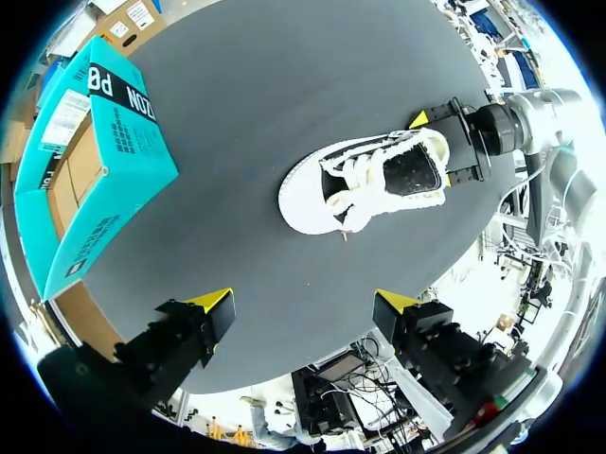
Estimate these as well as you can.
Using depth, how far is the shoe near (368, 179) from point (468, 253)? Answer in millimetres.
~1898 mm
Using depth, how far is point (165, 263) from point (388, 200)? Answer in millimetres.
~315 mm
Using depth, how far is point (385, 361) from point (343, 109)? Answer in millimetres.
~1196 mm
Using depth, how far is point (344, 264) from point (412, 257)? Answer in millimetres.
~133 mm
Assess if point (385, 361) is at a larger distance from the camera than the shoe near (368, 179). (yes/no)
Yes
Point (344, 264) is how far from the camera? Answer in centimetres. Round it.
~29 cm
